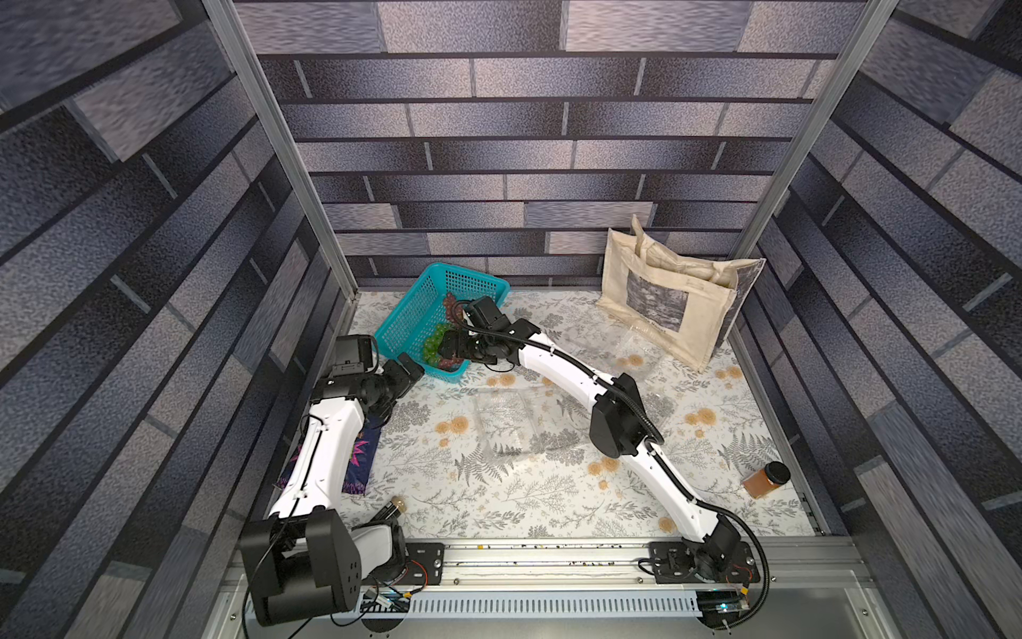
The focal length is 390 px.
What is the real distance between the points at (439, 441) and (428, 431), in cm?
4.1
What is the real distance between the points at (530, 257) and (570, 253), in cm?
12.3
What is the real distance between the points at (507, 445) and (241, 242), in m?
0.71
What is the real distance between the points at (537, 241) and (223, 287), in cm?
76.8
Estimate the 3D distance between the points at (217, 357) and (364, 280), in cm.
58.2
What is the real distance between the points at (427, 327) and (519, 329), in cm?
47.8
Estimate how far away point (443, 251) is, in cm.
117.0
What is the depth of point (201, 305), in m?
0.68
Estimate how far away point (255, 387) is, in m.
0.82
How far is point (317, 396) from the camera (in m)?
0.56
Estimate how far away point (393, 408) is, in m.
0.82
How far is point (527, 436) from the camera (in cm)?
91.5
